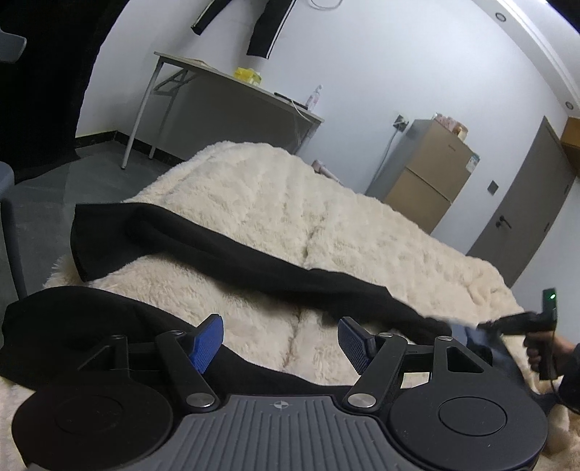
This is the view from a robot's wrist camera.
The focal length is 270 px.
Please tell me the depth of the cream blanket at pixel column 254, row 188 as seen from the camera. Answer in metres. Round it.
Looks like 0.5 m.
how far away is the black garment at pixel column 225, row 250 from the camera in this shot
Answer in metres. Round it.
It's roughly 0.3 m from the lens.
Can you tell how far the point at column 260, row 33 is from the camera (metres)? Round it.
It's about 1.2 m away.
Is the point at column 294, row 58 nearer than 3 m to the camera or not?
Yes.
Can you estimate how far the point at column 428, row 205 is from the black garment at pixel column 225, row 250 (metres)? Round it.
1.4 m
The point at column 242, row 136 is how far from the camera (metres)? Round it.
The depth is 1.6 m.
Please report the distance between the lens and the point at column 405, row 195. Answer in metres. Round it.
The camera is 1.3 m from the point at column 405, row 195.
